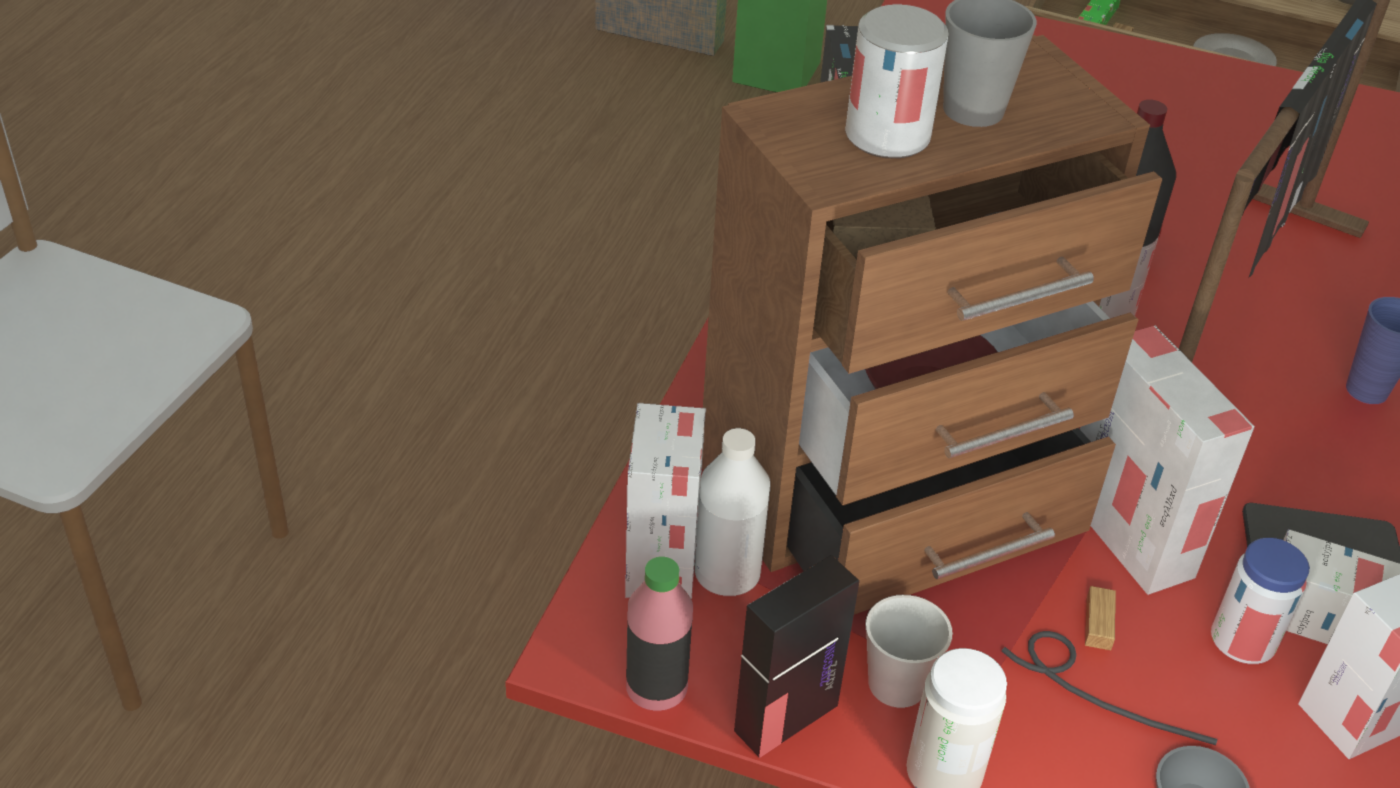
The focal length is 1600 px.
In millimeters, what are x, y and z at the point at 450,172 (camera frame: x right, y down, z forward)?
(-531, -472, 3403)

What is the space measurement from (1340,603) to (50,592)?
6.282 feet

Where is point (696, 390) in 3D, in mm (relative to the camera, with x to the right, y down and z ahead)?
(-4, -4, 1804)

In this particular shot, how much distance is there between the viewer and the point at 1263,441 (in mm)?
1786

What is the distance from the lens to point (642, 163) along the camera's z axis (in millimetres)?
3461

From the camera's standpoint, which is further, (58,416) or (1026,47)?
(58,416)

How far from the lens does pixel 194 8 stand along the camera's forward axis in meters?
3.852

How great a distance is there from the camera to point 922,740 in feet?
4.539

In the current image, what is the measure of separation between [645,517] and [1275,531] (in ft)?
2.223

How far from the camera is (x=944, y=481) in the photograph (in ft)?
5.544

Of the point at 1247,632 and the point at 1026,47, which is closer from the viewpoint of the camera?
the point at 1026,47

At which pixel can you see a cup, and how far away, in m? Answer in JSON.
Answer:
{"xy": [982, 59], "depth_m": 1.355}

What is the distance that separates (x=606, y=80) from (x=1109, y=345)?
2.393 m

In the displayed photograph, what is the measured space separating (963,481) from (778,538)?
23.7 cm

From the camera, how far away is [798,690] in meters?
1.417

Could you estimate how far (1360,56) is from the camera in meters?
1.947

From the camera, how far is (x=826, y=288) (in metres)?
1.375

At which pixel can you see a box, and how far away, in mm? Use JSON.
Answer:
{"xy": [664, 490], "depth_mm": 1470}

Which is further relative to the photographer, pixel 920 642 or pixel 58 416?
pixel 58 416
